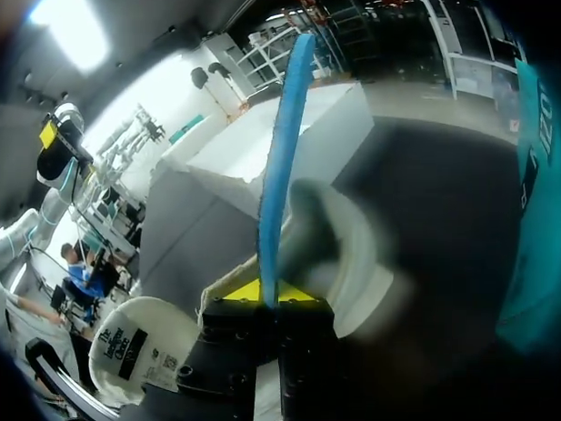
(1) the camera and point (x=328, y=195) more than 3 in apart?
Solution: Yep
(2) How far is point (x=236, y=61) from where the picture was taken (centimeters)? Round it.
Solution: ~356 cm
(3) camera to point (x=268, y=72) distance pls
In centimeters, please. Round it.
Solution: ~358 cm
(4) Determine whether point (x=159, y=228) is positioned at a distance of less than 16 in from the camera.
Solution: Nope
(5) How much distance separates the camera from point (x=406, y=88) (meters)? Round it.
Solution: ~1.82 m
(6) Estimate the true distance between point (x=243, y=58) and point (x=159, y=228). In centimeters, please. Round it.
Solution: ~446 cm
